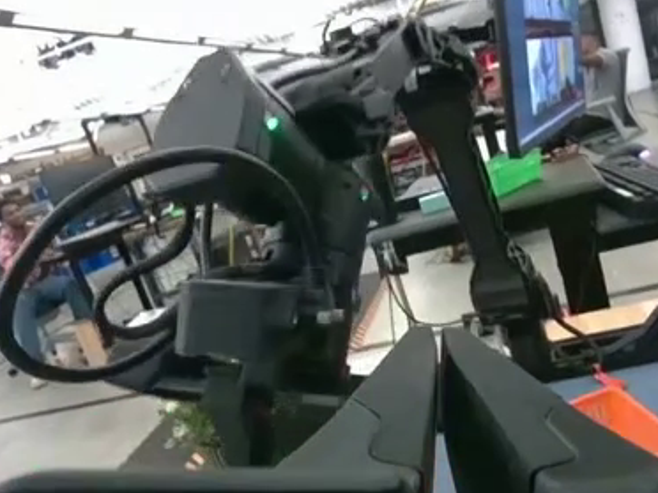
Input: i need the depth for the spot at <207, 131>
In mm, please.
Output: 267 millimeters
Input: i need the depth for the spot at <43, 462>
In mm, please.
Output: 2962 millimeters
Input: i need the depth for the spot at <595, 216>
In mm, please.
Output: 999 millimeters
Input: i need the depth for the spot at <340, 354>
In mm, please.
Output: 291 millimeters
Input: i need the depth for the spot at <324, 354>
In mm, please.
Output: 281 millimeters
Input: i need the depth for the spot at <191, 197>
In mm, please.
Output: 270 millimeters
